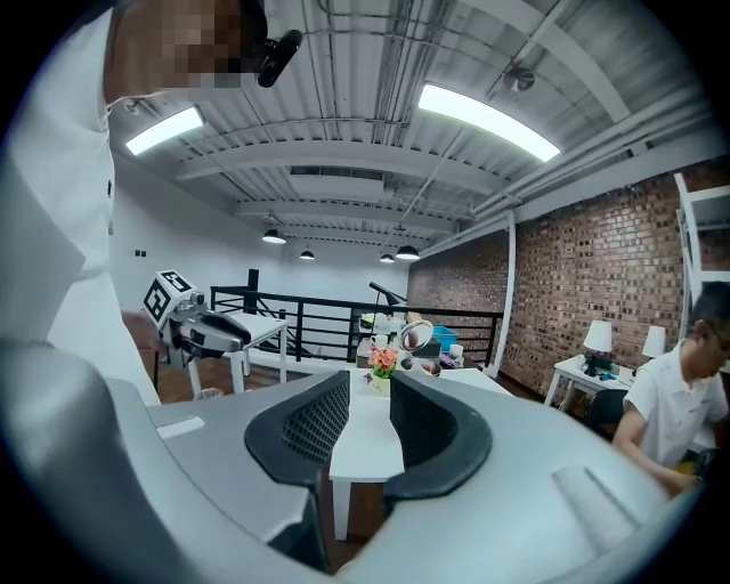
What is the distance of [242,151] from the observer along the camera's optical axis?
172.8cm

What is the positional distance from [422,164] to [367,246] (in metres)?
3.653

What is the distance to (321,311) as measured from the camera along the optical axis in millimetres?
5229

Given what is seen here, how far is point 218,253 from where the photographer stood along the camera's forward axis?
3416 millimetres

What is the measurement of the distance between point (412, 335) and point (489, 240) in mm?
3241

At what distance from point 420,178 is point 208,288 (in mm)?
5000

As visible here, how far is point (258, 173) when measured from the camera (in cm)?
250.5

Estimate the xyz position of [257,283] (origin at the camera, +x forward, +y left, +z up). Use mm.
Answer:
(3295, 2319, 124)

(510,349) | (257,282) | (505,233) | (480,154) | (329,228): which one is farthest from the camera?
(329,228)

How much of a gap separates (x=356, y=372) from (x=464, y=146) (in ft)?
8.736

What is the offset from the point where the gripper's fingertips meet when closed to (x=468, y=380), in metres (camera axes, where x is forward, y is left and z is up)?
(0.681, -0.554, -0.439)

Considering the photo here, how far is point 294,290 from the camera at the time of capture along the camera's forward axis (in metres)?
5.317

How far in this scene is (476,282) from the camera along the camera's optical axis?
122.27 inches

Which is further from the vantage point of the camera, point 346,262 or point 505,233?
point 346,262

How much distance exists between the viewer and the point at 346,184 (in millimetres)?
2365

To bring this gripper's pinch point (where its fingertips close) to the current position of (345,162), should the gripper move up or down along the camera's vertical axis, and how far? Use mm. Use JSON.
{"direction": "up", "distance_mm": 1645}

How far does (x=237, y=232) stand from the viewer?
394.4 cm

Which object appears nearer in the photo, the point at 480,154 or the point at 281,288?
the point at 480,154

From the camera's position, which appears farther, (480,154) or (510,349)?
(510,349)

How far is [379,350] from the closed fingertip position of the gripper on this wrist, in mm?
689

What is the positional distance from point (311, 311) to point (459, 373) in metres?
4.889

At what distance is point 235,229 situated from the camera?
383.4cm

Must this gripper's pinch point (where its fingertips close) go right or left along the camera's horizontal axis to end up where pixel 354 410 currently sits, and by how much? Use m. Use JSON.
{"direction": "left", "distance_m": 0.039}

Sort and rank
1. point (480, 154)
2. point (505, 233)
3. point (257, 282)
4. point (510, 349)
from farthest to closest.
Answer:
point (257, 282) → point (505, 233) → point (510, 349) → point (480, 154)

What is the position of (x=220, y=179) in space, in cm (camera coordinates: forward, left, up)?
(246.3, 290.4, 218.5)

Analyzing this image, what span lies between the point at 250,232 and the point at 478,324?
628.0 centimetres

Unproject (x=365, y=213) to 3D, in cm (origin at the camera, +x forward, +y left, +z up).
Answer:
(376.0, 2.5, 173.0)
